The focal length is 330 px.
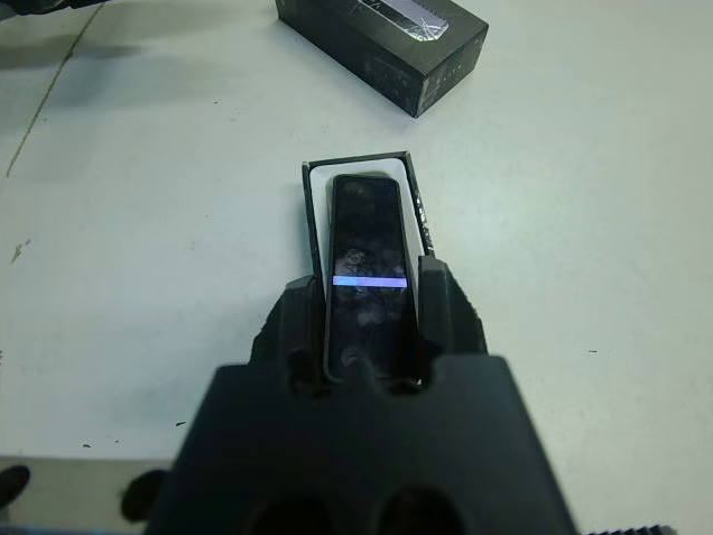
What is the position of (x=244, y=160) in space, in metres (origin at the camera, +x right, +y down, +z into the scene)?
(-0.058, -0.055, 0.178)

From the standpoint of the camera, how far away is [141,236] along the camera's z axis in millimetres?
162

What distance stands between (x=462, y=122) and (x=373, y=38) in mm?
63

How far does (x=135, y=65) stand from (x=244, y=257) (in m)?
0.143

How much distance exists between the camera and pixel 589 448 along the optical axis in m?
0.127

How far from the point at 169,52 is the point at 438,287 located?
21.9cm

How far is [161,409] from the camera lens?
0.439 ft

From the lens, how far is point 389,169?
0.147 meters

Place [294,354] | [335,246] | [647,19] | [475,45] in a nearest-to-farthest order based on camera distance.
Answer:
[294,354]
[335,246]
[475,45]
[647,19]

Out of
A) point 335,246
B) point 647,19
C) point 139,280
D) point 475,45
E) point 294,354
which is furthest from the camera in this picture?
point 647,19

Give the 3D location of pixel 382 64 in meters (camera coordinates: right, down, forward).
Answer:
(0.014, -0.105, 0.178)

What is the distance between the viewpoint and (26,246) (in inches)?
6.29

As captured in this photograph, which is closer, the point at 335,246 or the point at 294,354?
the point at 294,354

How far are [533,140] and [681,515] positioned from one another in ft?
0.600

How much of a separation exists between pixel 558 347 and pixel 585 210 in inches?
2.91

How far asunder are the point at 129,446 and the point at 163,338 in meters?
0.043

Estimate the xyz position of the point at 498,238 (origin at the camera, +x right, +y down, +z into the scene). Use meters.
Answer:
(0.069, -0.014, 0.162)

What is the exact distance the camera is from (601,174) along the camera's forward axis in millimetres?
174

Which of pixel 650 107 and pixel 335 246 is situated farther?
pixel 650 107

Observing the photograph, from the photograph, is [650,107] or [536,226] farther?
[650,107]

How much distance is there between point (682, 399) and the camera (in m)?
0.132

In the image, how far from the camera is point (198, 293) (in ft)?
0.499

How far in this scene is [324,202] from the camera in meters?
0.139
